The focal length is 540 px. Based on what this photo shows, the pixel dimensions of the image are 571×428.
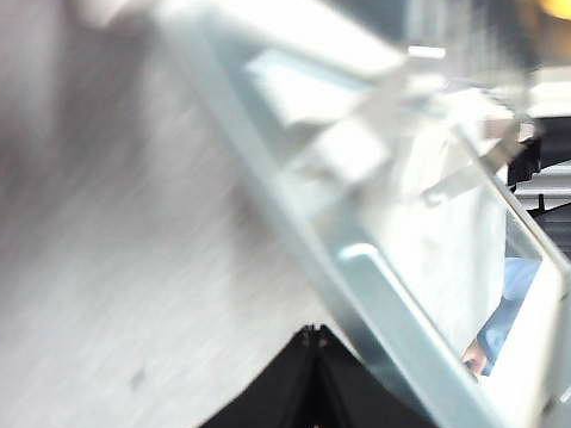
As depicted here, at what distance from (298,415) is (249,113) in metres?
0.097

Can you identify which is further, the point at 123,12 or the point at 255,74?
the point at 255,74

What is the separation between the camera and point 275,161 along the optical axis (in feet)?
0.517

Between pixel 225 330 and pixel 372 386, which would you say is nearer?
pixel 372 386

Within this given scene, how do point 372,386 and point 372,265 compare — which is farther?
point 372,265

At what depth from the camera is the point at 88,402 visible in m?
0.176

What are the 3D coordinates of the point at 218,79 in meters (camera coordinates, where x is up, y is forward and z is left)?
(0.040, 0.165, 0.020)

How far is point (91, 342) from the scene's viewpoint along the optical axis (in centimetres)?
17.6

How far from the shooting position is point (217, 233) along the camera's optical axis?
0.233 m

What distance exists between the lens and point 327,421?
10.1 cm

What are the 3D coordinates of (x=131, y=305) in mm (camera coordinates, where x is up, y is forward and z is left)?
(-32, 191, 53)

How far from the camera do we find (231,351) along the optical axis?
24.1cm

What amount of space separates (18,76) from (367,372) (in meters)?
0.123

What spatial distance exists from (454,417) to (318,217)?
6.2cm

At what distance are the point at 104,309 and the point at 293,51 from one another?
116mm

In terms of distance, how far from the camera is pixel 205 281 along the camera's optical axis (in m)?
0.225

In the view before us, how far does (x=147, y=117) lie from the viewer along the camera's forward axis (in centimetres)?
19.7
